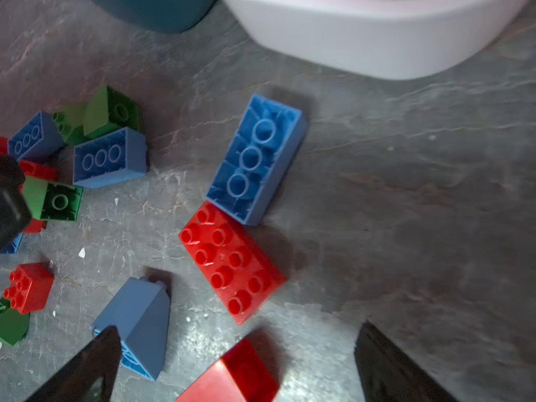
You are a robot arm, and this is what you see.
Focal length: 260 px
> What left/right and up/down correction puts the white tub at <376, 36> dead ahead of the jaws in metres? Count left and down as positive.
-0.06, -0.09
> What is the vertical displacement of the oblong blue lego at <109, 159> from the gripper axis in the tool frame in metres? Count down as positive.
-0.02
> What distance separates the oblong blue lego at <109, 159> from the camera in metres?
0.20
